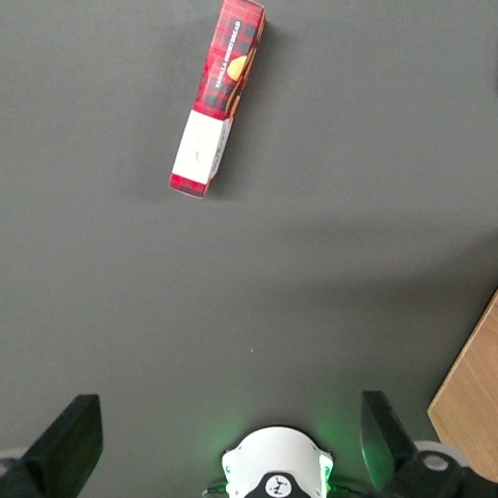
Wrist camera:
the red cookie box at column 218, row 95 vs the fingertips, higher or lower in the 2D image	higher
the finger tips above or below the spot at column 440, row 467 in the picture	above
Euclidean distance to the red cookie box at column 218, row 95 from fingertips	14.9 inches
